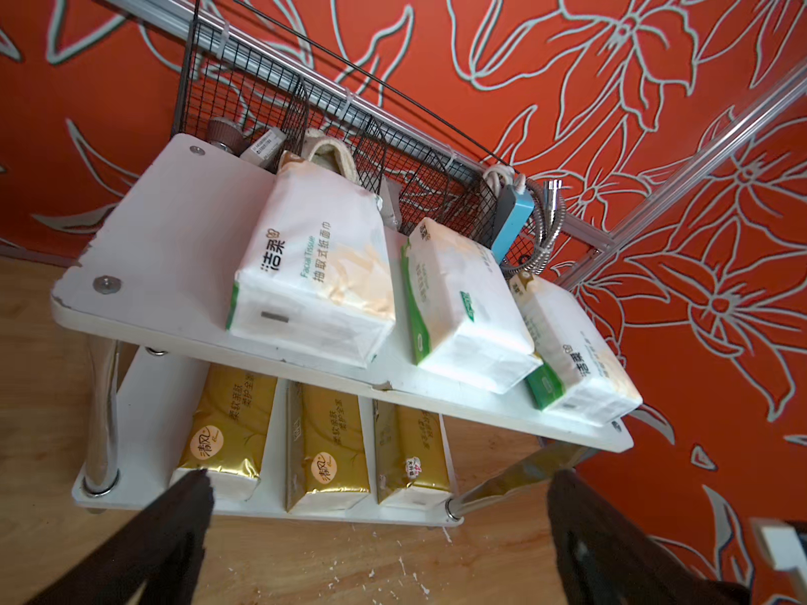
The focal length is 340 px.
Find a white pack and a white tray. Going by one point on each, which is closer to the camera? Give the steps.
White pack: at (472, 341), depth ≈ 23.3 cm
White tray: at (159, 394), depth ≈ 41.8 cm
Depths: 23.3 < 41.8
Closer to the camera: white pack
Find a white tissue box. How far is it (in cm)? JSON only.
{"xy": [583, 387], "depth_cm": 27.3}
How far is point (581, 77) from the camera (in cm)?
52.8
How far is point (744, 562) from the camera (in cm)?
58.9
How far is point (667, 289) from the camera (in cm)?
74.8
